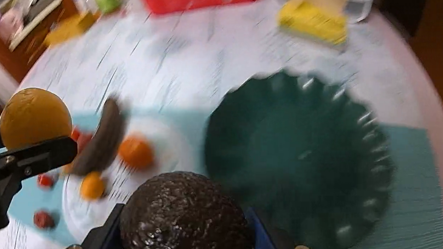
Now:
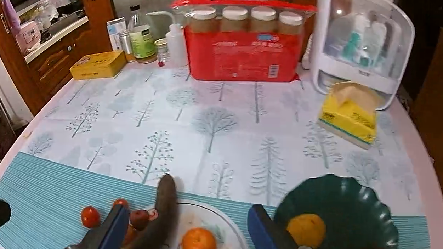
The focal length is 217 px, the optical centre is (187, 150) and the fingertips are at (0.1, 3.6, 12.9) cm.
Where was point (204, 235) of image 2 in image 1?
[138, 141]
